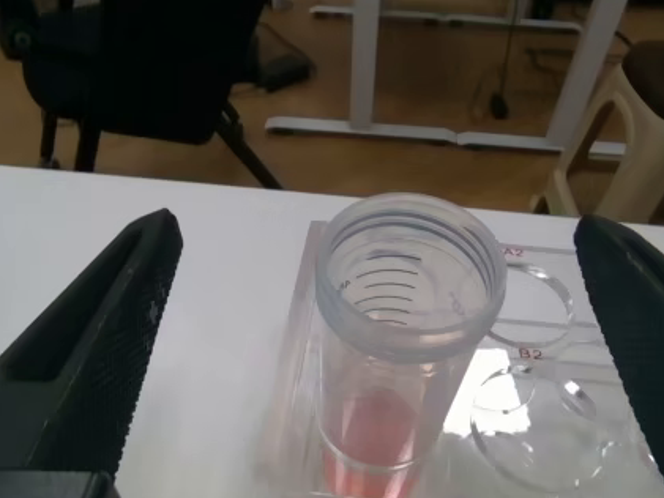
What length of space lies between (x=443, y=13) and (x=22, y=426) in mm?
2517

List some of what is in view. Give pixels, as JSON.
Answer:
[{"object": "clear rack", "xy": [603, 402]}]

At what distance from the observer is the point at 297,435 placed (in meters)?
0.18

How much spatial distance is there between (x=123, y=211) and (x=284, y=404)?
0.14 metres

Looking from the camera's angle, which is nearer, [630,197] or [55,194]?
[55,194]

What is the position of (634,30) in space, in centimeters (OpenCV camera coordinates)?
(131.6, -94.9, 218.7)

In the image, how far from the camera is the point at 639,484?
166 millimetres

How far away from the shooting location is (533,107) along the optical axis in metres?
1.72

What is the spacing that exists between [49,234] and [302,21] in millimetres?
2182

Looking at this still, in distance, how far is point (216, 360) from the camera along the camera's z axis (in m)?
0.20

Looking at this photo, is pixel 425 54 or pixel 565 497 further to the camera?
pixel 425 54

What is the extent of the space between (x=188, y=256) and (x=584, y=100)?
1.42 meters

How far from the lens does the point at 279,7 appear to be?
229.1 centimetres

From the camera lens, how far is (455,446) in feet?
0.57

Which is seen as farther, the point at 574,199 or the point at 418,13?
the point at 418,13

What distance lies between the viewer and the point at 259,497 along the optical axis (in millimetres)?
169

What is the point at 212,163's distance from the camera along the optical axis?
1500mm

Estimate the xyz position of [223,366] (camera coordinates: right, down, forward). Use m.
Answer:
(-0.043, 0.046, 0.203)
